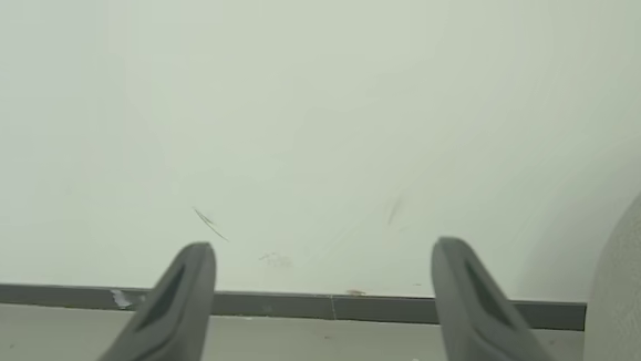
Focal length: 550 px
| point (611, 160) depth value | 21.9 in. |
| point (317, 38) to point (382, 280) dist | 12.5 in. |
| distance between point (66, 280) and point (169, 166) | 12.9 in. |
| point (317, 38) z-depth | 22.1 in. |
| point (327, 343) distance from viewpoint | 28.5 in. |
